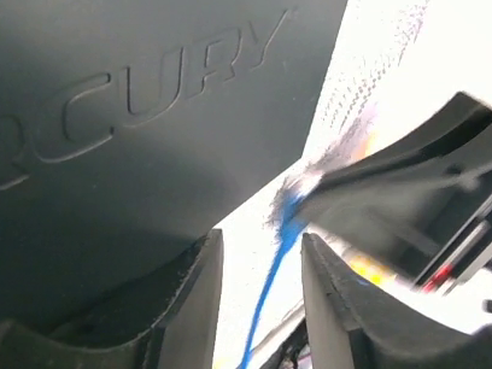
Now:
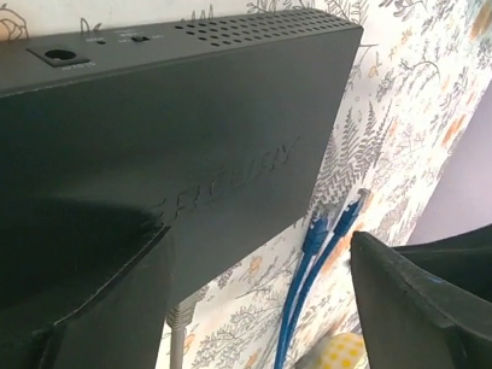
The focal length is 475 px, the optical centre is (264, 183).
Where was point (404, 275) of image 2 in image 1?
on the gripper
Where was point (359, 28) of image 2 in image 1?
out of view
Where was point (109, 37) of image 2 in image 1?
out of view
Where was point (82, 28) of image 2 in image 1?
out of view
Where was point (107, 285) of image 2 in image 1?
on the gripper
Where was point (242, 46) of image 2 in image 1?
out of view
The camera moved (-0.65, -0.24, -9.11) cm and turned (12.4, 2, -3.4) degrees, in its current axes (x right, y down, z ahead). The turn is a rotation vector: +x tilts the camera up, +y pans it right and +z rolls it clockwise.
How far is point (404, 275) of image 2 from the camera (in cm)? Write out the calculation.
Match in image 1: it moves with the camera, so can't triangulate
Depth ≈ 10.3 cm
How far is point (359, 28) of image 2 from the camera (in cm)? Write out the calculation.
Match in image 1: out of view, so can't triangulate
Depth ≈ 19.5 cm
